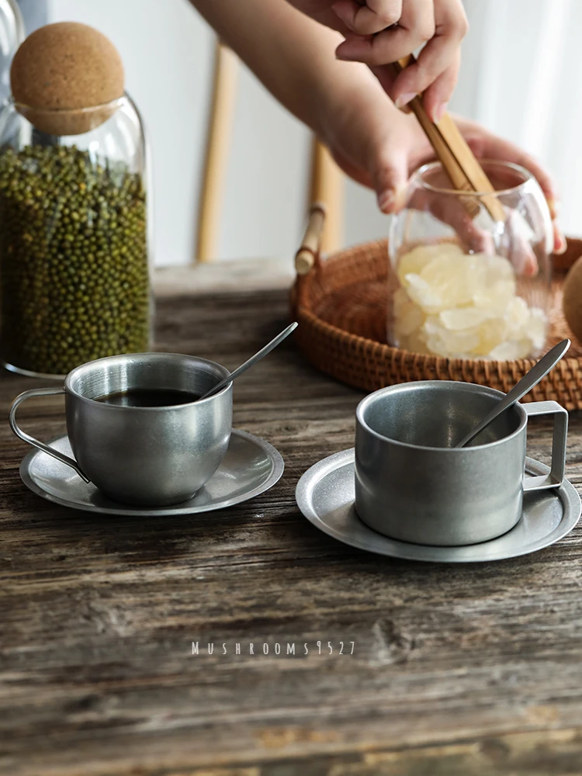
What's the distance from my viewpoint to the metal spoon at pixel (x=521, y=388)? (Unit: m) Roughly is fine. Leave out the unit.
0.73
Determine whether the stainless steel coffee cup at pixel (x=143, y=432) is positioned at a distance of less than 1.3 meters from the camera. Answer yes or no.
yes
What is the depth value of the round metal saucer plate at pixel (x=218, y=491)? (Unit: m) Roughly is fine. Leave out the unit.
0.77
